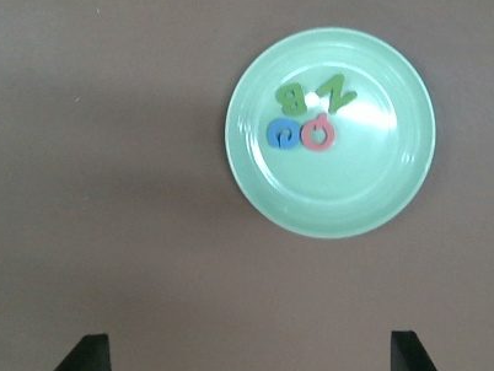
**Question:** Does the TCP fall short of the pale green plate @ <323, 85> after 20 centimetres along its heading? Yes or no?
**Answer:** yes

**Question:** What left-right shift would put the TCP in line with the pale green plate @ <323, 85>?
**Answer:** 5.4 centimetres right

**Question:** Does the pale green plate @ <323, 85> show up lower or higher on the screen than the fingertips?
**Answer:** higher

